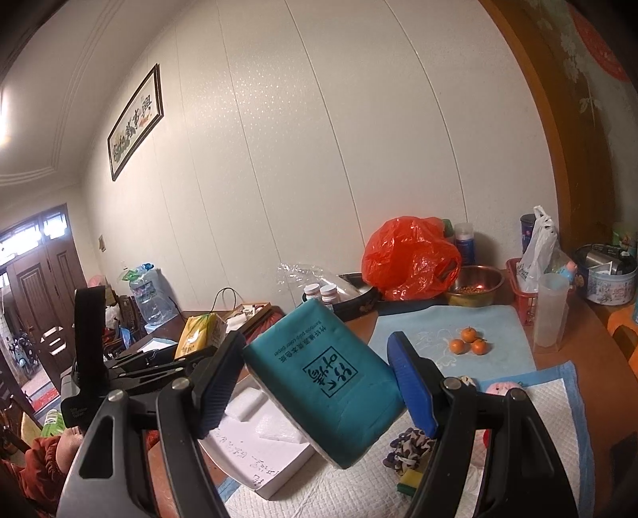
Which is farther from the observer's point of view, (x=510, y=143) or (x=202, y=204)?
(x=202, y=204)

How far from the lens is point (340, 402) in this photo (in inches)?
3.71

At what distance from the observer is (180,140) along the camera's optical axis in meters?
1.109

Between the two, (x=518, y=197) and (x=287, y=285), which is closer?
(x=518, y=197)

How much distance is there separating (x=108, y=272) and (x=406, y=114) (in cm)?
362.5

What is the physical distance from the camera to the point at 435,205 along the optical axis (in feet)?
2.456

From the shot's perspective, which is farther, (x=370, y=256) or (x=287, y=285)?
(x=287, y=285)

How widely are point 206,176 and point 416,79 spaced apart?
3.462ft

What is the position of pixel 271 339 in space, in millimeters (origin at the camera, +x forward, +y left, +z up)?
(111, 21, -33)

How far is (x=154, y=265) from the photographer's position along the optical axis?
65.33 inches

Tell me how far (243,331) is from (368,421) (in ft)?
3.287

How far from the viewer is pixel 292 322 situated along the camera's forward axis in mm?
117

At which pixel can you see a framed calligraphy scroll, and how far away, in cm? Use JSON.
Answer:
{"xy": [138, 120], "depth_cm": 122.5}

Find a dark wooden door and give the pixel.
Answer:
(40, 279)

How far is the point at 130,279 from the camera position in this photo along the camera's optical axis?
1.423 m

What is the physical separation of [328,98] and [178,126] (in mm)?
935

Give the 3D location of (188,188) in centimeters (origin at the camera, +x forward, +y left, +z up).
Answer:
(120.2, 73.0, 45.4)

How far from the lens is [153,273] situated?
1569 mm

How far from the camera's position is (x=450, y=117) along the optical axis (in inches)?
24.06

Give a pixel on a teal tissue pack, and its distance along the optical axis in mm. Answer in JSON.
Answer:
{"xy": [322, 383], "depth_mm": 99}
